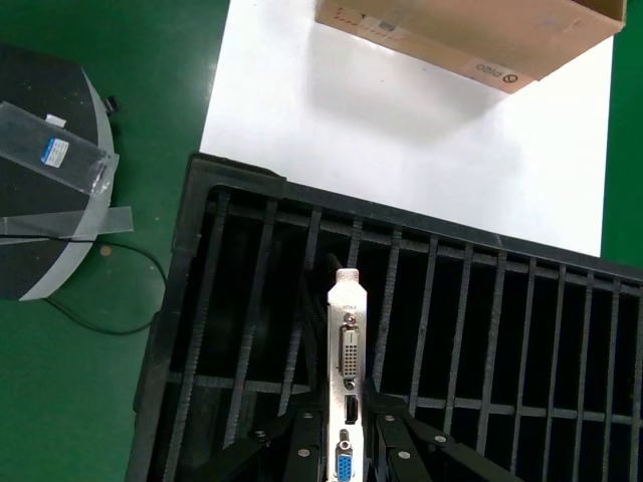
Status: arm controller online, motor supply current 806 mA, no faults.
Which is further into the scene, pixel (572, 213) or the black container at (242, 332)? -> Pixel (572, 213) is further.
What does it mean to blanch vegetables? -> Boil them briefly, then cool them in ice water.
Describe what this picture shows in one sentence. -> A gripper holds a metal bracket with video ports above a black slotted rack, with a cardboard box on a white surface and a green floor around it.
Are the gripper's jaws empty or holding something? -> They are holding a metal bracket with video ports.
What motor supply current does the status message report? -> 806 mA
